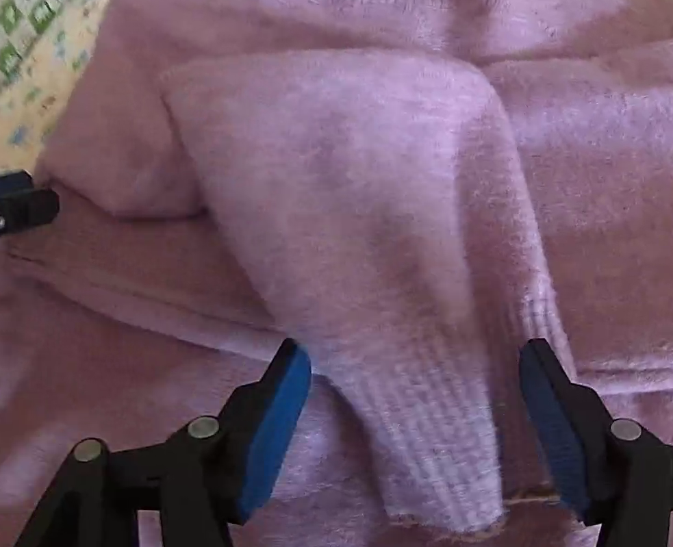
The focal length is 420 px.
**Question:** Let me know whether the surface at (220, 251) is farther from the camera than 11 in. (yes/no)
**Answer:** no

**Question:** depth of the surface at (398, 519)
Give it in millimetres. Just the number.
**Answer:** 112

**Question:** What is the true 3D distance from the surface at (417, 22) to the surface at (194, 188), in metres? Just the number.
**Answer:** 0.128

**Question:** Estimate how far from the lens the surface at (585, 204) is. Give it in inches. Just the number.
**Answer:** 4.8

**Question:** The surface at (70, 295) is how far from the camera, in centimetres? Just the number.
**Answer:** 17.3

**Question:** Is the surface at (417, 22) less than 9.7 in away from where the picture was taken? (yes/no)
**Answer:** yes

